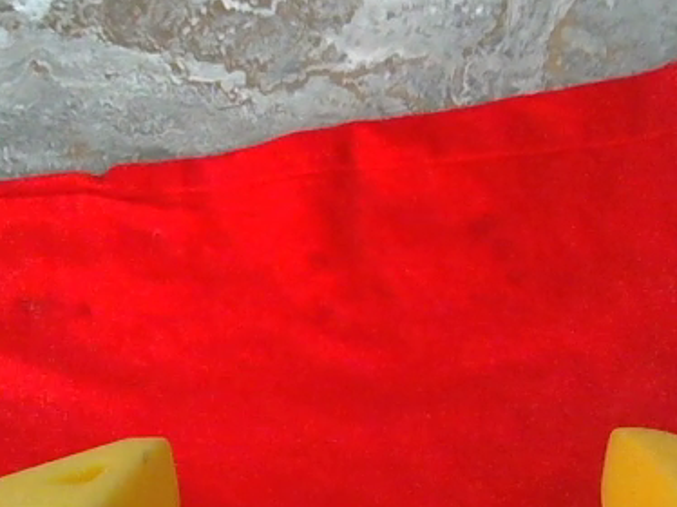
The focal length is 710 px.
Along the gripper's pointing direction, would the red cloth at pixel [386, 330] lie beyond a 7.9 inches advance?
no
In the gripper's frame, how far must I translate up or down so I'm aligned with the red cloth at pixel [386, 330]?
down by 1.8 inches
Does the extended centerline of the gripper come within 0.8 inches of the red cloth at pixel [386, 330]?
no
